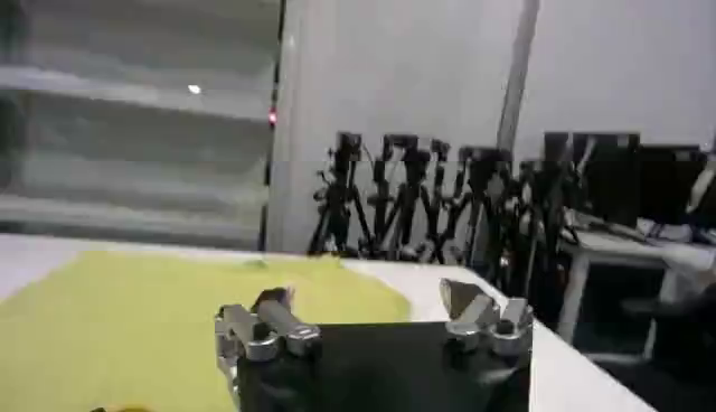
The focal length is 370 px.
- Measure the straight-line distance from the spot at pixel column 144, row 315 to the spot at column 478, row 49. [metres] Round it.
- 1.8 metres
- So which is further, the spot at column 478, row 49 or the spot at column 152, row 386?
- The spot at column 478, row 49
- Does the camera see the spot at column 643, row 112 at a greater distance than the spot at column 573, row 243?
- Yep
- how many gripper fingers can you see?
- Two fingers
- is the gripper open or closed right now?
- The gripper is open, with a wide gap between its fingers.
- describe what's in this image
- A robot gripper faces a white table with a yellow-green sheet of material on it, with a row of black tripods, some monitors and pale walls in the background.
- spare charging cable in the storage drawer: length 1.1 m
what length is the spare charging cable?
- The spare charging cable is 1.1 m long.
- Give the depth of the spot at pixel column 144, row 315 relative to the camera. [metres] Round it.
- 0.4 metres
